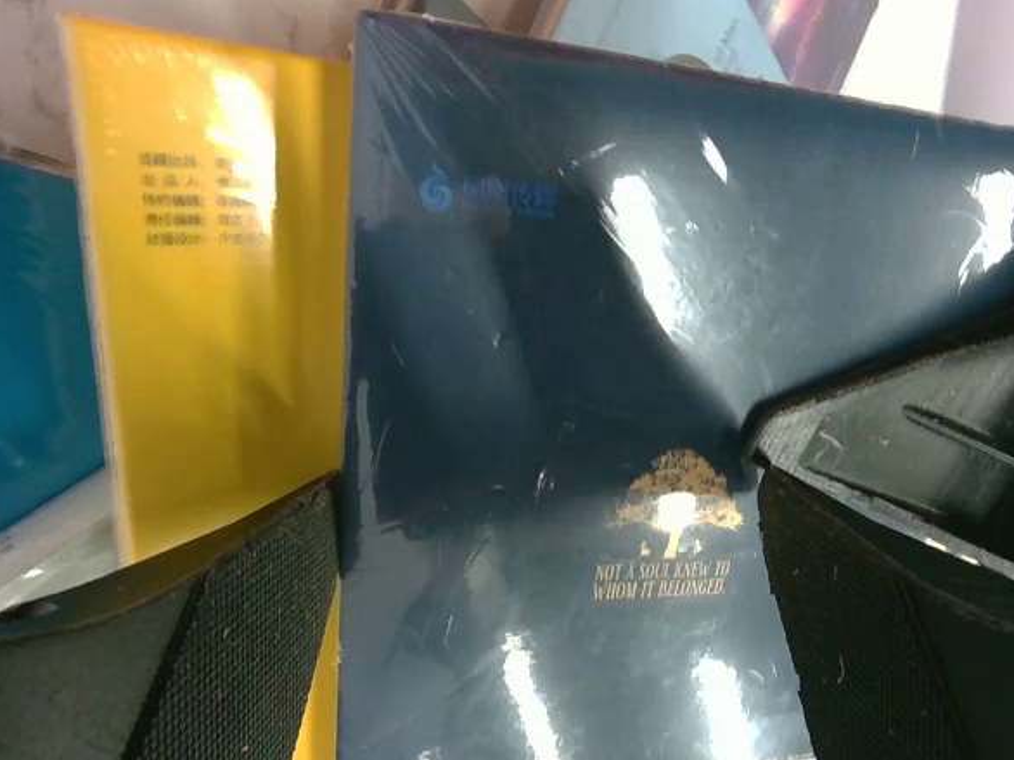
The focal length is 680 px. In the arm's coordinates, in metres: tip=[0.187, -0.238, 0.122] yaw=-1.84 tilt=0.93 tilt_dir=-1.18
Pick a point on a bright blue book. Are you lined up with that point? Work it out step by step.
Bright blue book: pixel (45, 381)
Where the gripper would land if lowered straight down: (549, 474)
Gap right in the image ≈ -0.073 m
Gap up in the image ≈ 0.023 m
Image right, in the arm's axes = (cos(yaw), sin(yaw)) = (cos(-1.84), sin(-1.84)) = (-0.266, -0.964)
Image up, in the arm's axes = (-sin(yaw), cos(yaw)) = (0.964, -0.266)
Move = gap right * image right + gap up * image up = -0.073 * (-0.266, -0.964) + 0.023 * (0.964, -0.266) = (0.042, 0.064) m
New position = tip + move = (0.187, -0.238) + (0.042, 0.064) = (0.229, -0.174) m
Length of the move = sqrt(0.042^2 + 0.064^2) = 0.077 m
Lined up (within 0.02 m)? 0.077 >= 0.02, so no
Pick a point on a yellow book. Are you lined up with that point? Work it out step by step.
Yellow book: pixel (213, 151)
Where the gripper would land if lowered straight down: (549, 474)
Gap right in the image ≈ -0.047 m
Gap up in the image ≈ 0.068 m
Image right, in the arm's axes = (cos(yaw), sin(yaw)) = (cos(-1.84), sin(-1.84)) = (-0.266, -0.964)
Image up, in the arm's axes = (-sin(yaw), cos(yaw)) = (0.964, -0.266)
Move = gap right * image right + gap up * image up = -0.047 * (-0.266, -0.964) + 0.068 * (0.964, -0.266) = (0.078, 0.027) m
New position = tip + move = (0.187, -0.238) + (0.078, 0.027) = (0.265, -0.211) m
Length of the move = sqrt(0.078^2 + 0.027^2) = 0.083 m
Lined up (within 0.02 m)? 0.083 >= 0.02, so no
